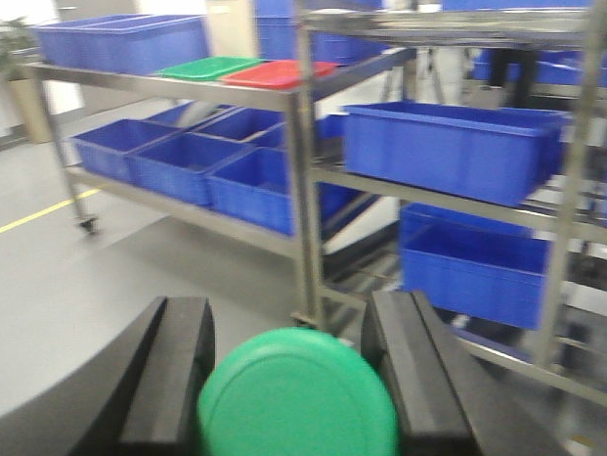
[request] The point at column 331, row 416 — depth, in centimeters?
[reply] ~8.4 cm
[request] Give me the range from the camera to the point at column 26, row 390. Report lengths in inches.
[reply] ~62.8 in
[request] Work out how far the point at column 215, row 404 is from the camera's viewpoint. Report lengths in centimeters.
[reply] ~8.6 cm
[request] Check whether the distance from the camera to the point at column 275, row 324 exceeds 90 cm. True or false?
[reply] True
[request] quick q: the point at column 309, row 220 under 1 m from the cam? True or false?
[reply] False
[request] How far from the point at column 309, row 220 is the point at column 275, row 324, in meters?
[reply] ~0.538 m
